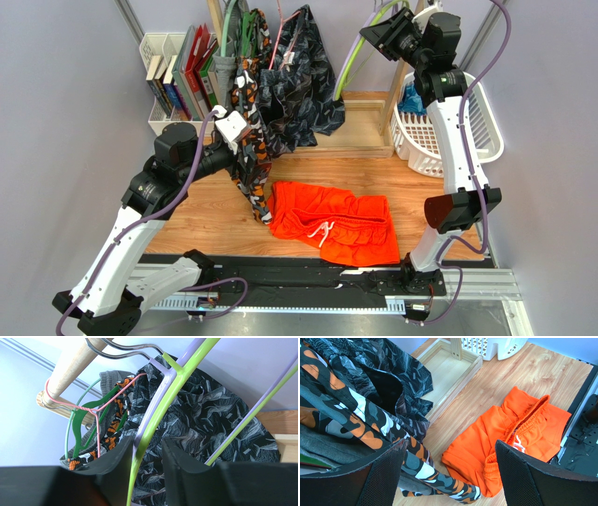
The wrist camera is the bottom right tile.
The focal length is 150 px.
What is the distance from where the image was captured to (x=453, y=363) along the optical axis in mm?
677

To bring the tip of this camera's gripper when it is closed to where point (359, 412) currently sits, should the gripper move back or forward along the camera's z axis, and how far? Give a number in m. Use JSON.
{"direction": "forward", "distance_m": 0.020}

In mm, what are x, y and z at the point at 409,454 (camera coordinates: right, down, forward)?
(-57, 42, 207)

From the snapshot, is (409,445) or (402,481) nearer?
(409,445)

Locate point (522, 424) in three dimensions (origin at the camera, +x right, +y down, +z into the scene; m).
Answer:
(0.214, 0.002, 0.451)

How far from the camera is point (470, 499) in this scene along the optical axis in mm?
375

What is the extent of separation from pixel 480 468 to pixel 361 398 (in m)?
0.383

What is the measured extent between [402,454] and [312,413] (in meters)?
0.134

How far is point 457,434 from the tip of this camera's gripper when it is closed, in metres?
0.391

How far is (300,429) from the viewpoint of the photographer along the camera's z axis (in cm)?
17.0

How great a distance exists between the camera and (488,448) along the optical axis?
0.491 metres

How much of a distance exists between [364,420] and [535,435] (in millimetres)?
479

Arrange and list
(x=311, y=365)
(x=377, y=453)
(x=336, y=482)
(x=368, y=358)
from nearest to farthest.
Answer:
(x=336, y=482)
(x=377, y=453)
(x=311, y=365)
(x=368, y=358)

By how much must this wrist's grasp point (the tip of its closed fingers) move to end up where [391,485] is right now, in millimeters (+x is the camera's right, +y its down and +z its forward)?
(-44, 27, -37)

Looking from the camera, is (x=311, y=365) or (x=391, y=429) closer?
(x=311, y=365)

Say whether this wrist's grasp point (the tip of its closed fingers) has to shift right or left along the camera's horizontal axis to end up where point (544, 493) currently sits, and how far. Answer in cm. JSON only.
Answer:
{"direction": "right", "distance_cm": 4.4}

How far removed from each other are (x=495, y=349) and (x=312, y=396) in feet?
2.069

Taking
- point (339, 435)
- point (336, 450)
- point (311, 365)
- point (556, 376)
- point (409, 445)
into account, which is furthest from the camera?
point (556, 376)

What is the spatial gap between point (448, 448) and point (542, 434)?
31.3 cm

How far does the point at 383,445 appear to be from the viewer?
0.177 metres

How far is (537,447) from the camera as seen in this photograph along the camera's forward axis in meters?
0.478

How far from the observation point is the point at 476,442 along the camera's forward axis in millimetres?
507

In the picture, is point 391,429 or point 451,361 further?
point 451,361

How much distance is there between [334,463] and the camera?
0.187 meters

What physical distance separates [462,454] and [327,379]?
388 millimetres

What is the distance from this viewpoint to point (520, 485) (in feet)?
0.309

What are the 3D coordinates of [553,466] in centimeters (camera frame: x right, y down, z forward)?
(5.7, 2.4, 8.3)
